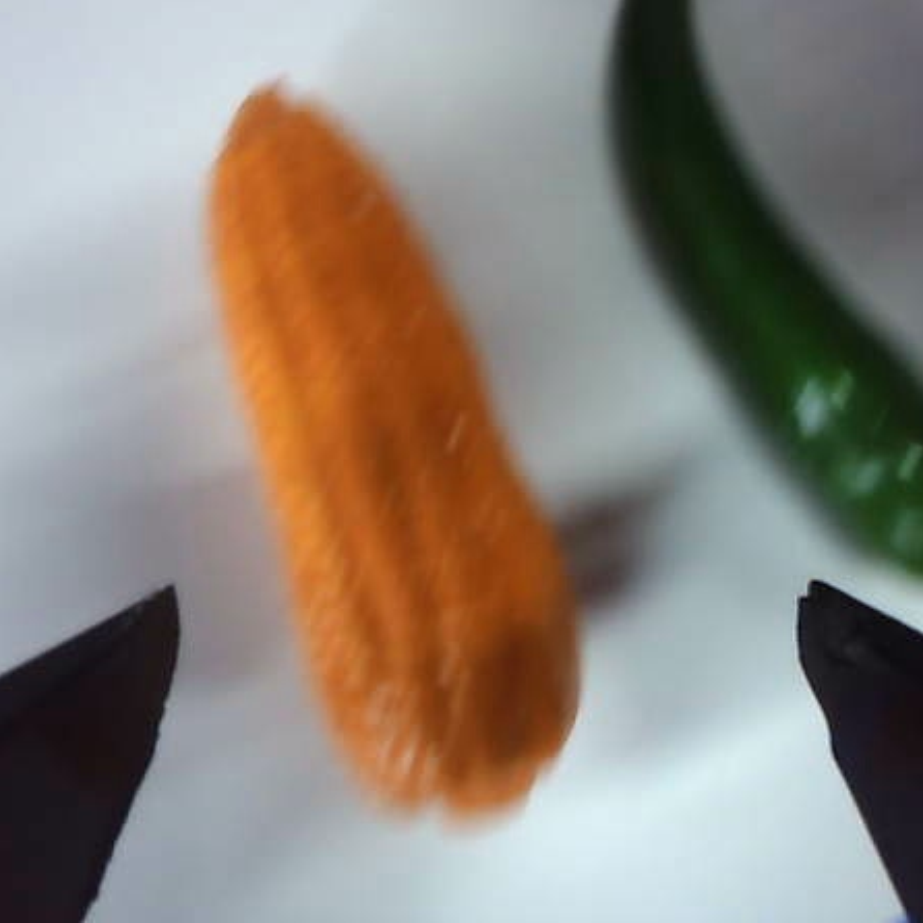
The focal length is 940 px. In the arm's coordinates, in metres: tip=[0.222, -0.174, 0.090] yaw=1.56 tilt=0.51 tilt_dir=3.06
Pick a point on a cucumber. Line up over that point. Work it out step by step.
Cucumber: pixel (787, 344)
Spot straight below the gripper: (486, 612)
Error right in the image: about 0.059 m
Error up in the image: about 0.051 m
Image right, in the arm's axes = (cos(yaw), sin(yaw)) = (cos(1.56), sin(1.56)) = (0.011, 1.000)
Image up, in the arm's axes = (-sin(yaw), cos(yaw)) = (-1.000, 0.011)
Move = error right * image right + error up * image up = 0.059 * (0.011, 1.000) + 0.051 * (-1.000, 0.011) = (-0.050, 0.060) m
Goal = tip + move = (0.222, -0.174) + (-0.050, 0.060) = (0.172, -0.114) m
Length of the move = sqrt((-0.050)^2 + 0.060^2) = 0.078 m
Lined up before the move (within 0.02 m)? 0.078 >= 0.02, so no
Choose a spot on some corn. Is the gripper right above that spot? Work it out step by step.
Corn: pixel (394, 549)
Spot straight below the gripper: (486, 612)
Error right in the image: about -0.015 m
Error up in the image: about 0.011 m
Image right, in the arm's axes = (cos(yaw), sin(yaw)) = (cos(1.56), sin(1.56)) = (0.011, 1.000)
Image up, in the arm's axes = (-sin(yaw), cos(yaw)) = (-1.000, 0.011)
Move = error right * image right + error up * image up = -0.015 * (0.011, 1.000) + 0.011 * (-1.000, 0.011) = (-0.011, -0.015) m
Goal = tip + move = (0.222, -0.174) + (-0.011, -0.015) = (0.211, -0.189) m
Length of the move = sqrt((-0.011)^2 + (-0.015)^2) = 0.019 m
Lined up (within 0.02 m)? 0.019 < 0.02, so yes
